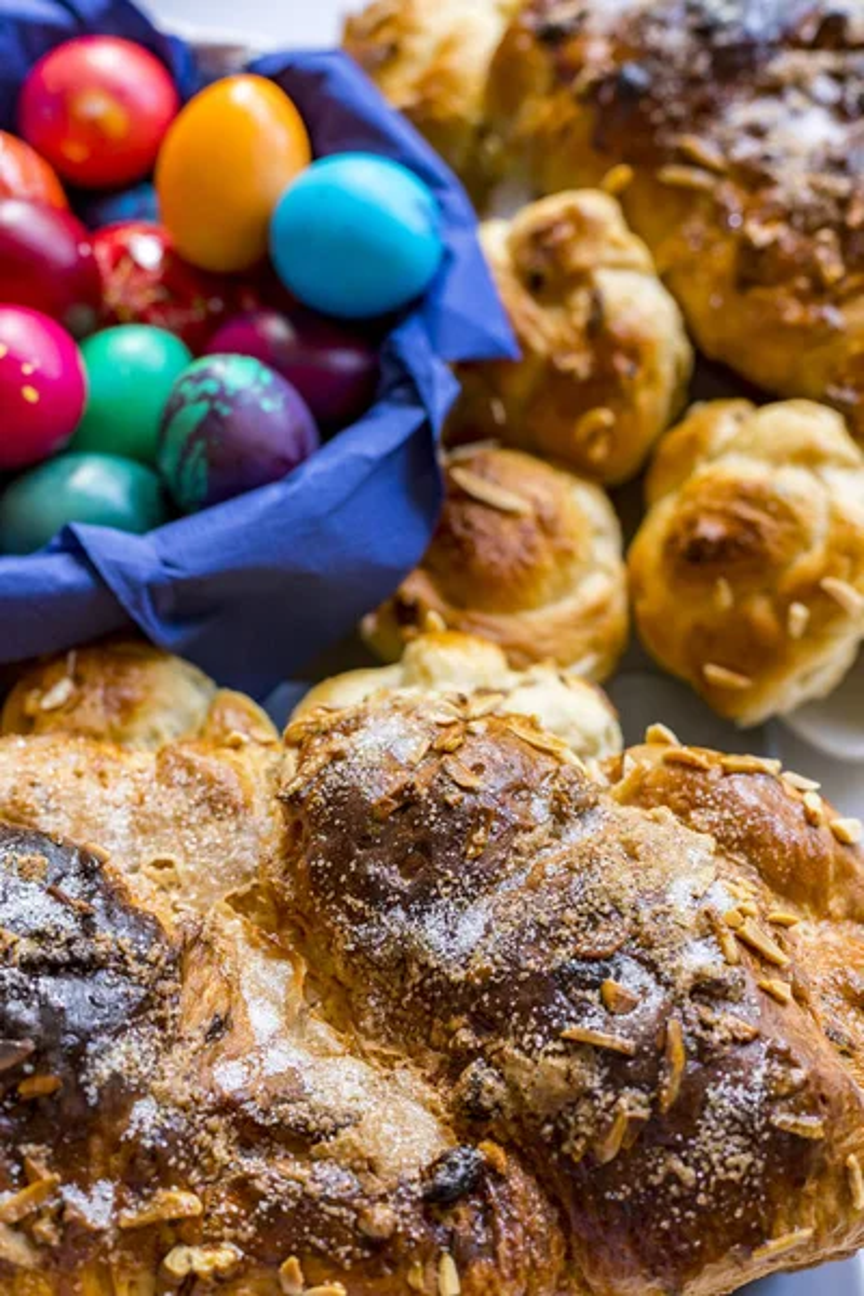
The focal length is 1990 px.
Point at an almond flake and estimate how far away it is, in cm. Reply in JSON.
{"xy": [489, 493], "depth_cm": 57.2}
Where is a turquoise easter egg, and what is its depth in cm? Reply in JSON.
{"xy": [357, 236], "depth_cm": 54.7}
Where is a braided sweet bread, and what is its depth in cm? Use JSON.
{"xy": [579, 340], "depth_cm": 58.7}
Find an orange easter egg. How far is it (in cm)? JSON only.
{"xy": [230, 171], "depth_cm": 55.8}
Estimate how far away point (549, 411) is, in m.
0.593
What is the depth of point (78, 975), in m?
0.417
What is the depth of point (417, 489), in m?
0.555
